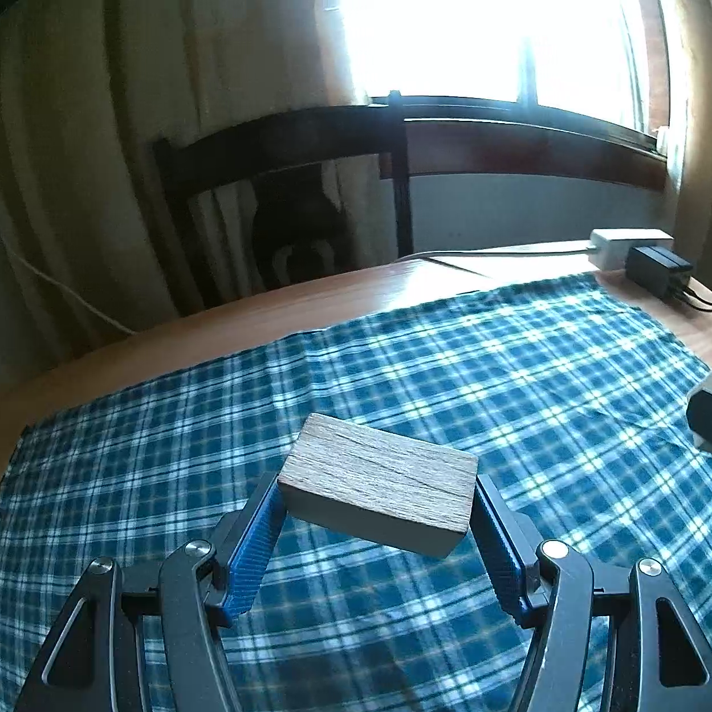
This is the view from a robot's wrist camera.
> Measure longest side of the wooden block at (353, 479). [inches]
~2.3 in
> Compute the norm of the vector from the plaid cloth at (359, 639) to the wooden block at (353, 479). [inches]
~3.1 in
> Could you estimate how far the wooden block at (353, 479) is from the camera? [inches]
~4.1 in
